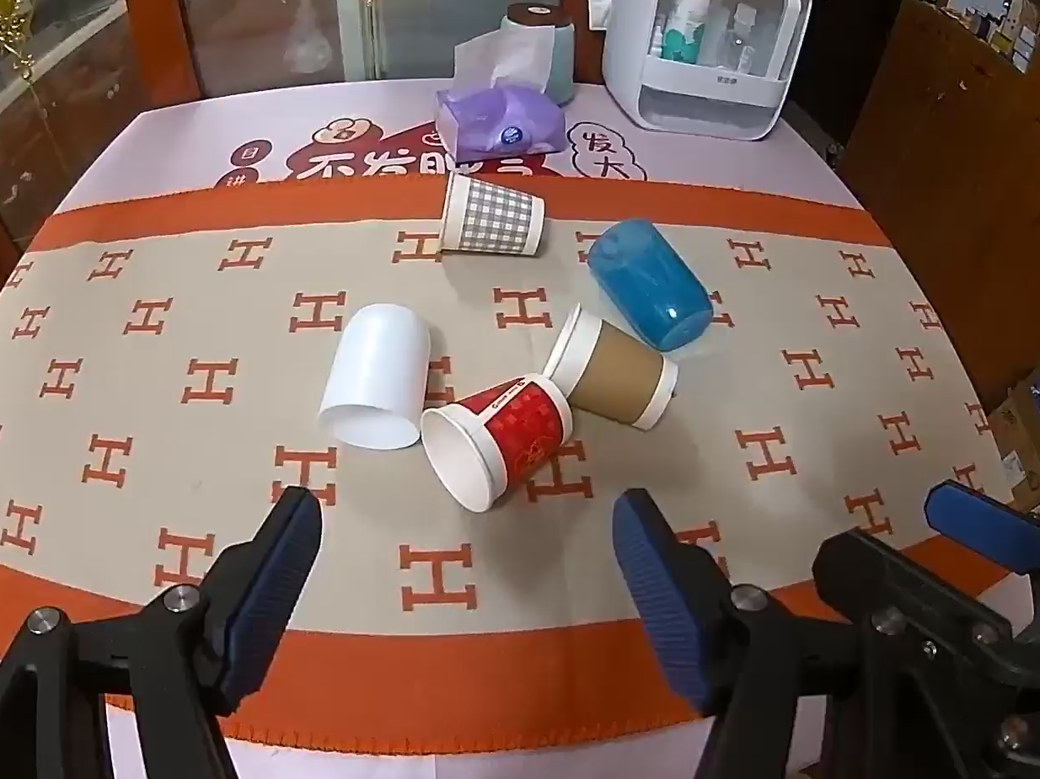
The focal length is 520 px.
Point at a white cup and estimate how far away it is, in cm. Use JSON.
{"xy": [377, 381], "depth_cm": 33.2}
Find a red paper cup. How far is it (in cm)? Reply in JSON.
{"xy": [484, 441], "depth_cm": 29.6}
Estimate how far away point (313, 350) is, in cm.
41.5
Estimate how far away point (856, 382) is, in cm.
40.9
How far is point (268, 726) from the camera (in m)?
0.242
